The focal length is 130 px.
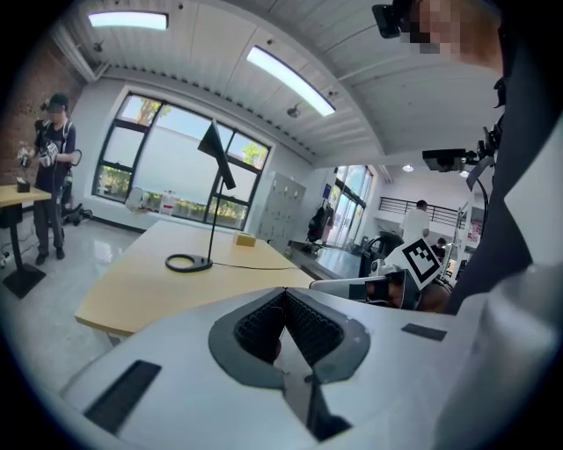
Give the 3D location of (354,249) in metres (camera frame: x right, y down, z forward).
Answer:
(3.548, 1.293, 6.162)

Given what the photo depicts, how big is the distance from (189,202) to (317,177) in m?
3.383

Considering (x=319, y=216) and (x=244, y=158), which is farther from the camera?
(x=319, y=216)

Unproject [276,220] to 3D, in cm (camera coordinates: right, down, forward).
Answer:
(-14.6, -7.3, 278.3)

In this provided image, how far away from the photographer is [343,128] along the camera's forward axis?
1998 millimetres

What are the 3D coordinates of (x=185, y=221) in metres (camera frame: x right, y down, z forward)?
(-1.962, -0.033, 2.295)

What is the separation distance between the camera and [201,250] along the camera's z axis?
679 mm

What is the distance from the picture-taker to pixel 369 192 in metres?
5.852

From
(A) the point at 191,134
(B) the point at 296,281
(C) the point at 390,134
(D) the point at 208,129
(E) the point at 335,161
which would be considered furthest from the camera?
(E) the point at 335,161

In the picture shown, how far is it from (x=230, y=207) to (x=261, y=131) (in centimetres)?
186.4

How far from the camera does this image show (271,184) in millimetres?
2522

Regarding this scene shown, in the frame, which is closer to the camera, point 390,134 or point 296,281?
point 296,281

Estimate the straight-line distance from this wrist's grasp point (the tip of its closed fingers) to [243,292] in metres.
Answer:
0.461

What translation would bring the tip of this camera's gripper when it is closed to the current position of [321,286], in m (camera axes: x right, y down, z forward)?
(0.044, 0.034, 0.059)

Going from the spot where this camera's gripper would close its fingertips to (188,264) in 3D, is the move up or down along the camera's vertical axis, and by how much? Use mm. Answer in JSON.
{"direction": "down", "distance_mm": 127}

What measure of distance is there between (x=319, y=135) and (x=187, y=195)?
3035mm

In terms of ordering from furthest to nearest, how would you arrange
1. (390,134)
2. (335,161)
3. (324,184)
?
(324,184)
(335,161)
(390,134)

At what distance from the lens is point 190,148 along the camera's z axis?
2158 mm

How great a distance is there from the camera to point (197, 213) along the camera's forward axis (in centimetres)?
255.8

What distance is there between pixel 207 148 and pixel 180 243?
21.71 inches

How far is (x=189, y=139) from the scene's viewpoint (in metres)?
2.091

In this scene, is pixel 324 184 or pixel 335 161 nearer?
pixel 335 161

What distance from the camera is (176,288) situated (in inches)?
13.56

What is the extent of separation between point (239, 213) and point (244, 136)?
1.810 metres

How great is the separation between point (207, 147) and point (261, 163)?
2.894 metres

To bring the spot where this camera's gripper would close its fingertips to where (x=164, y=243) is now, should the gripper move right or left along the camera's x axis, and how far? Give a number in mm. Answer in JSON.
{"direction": "left", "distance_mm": 655}

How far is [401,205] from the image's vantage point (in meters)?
5.513
